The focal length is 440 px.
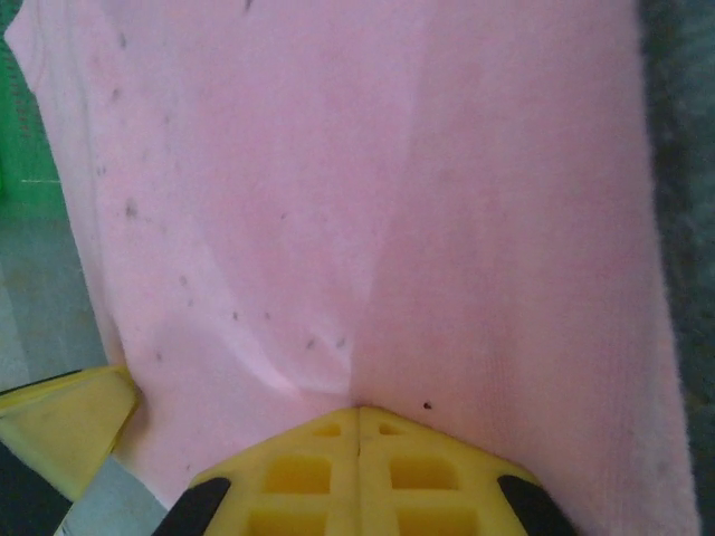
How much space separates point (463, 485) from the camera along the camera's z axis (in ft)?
0.21

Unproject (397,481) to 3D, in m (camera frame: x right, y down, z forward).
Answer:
(0.006, 0.035, 0.071)

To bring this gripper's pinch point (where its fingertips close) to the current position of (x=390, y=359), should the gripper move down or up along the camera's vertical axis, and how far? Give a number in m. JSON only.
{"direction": "up", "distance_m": 0.017}

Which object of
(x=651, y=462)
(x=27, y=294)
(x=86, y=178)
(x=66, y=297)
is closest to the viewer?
(x=651, y=462)

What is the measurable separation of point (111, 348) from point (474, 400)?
0.571 feet

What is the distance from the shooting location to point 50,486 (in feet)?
0.45

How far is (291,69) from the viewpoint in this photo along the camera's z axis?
0.09m

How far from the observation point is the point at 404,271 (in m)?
0.08

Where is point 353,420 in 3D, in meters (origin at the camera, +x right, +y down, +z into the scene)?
(-0.002, 0.030, 0.083)

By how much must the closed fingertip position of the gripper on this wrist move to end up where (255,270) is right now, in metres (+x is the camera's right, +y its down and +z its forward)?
(-0.026, -0.034, 0.012)

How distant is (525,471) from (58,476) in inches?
5.73

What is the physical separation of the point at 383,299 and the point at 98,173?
0.419 ft

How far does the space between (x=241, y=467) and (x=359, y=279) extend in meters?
0.04

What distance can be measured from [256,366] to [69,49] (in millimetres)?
132

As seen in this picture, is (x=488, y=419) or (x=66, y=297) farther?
(x=66, y=297)

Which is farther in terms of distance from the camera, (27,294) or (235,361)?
(27,294)

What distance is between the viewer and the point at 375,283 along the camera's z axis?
8.2 centimetres

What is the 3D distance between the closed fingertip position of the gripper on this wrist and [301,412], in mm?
18

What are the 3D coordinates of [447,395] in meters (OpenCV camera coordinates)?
(0.015, 0.023, 0.076)

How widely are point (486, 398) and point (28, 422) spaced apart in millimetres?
146

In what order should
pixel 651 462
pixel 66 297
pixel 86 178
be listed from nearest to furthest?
pixel 651 462
pixel 86 178
pixel 66 297

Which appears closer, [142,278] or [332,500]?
[332,500]

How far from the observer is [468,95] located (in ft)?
0.21

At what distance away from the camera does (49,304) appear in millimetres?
332

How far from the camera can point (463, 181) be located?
0.07 m

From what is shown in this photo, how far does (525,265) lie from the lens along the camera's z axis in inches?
2.48

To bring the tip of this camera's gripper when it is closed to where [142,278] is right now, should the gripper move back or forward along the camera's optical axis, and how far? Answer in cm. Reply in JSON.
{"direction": "forward", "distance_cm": 5.4}
